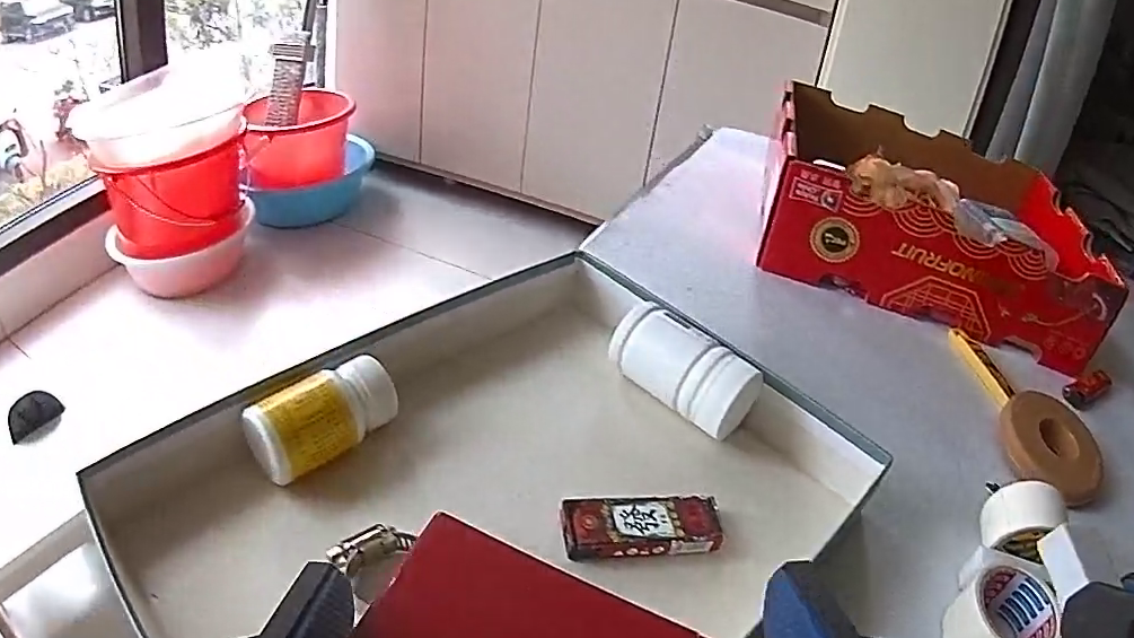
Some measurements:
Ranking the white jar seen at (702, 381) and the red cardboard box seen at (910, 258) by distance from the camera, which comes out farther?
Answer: The farther one is the red cardboard box.
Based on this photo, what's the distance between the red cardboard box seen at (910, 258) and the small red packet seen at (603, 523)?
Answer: roughly 31.7 cm
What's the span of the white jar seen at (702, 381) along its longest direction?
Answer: 7.4 cm end to end.
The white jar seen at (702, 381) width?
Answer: I'd say 3.7 cm.
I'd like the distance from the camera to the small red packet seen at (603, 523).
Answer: 27.2 cm from the camera.
